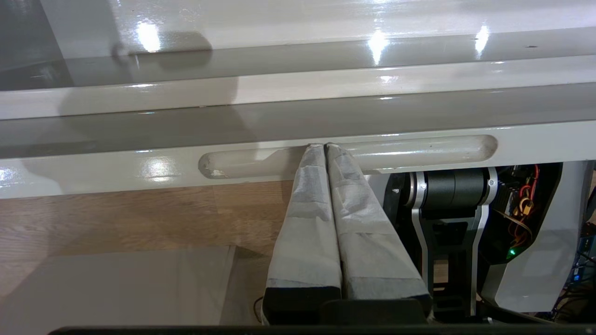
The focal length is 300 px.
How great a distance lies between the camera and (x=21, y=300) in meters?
0.758

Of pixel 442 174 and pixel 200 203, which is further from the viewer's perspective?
pixel 200 203

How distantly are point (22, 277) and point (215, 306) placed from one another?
0.646 meters

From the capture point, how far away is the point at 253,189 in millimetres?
804

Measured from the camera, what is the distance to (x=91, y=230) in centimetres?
84.3

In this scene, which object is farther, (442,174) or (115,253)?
(115,253)

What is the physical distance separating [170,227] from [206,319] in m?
0.293

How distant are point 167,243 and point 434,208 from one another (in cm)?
71.2

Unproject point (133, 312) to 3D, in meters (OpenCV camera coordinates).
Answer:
(-0.380, 0.326, 0.695)

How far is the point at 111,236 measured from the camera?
0.852 meters

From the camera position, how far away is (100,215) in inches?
32.44

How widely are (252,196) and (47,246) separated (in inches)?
24.27

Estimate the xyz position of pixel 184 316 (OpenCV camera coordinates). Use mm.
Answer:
(-257, 327, 681)

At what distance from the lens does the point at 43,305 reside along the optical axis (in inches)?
29.11

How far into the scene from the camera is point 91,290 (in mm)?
763

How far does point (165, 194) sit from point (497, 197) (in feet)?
2.591

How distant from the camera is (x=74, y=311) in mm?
714

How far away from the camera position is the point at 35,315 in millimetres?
714

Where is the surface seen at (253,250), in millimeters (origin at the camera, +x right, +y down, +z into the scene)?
(-131, 232, 894)

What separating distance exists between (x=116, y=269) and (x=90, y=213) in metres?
0.169
